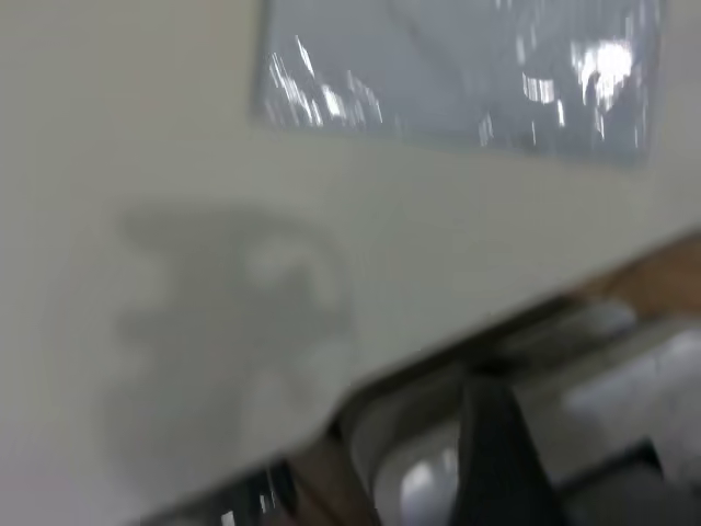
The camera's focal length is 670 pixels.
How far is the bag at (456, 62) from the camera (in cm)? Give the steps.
Actual size ≈ 32.9 cm
Edge pixels: (258, 43), (655, 83)
Apparent size = √((655 − 258)² + (83 − 43)²) = 399 px
Depth = focal length × actual size ÷ apparent size = 670 × 32.9 ÷ 399 = 55.2 cm
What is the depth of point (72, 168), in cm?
46.3
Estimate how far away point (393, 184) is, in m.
0.510
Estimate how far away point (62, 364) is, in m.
0.469
